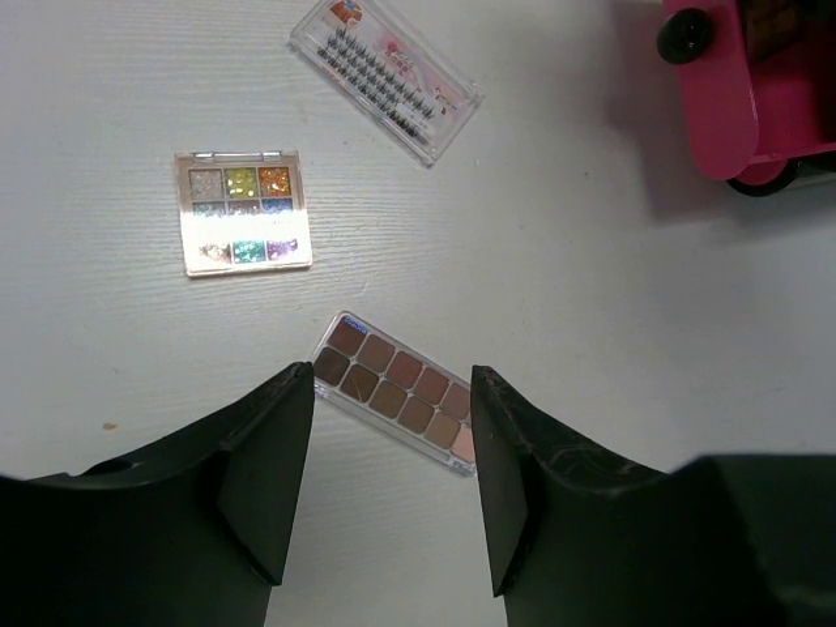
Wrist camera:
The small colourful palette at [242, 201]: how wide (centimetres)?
About 7.1 cm.
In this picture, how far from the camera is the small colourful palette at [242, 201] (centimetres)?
About 30.1 cm.
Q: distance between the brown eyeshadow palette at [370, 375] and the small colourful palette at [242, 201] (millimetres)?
About 129 mm.
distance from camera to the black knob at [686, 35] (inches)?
About 11.9 in.
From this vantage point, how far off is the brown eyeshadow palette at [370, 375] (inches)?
About 12.6 in.
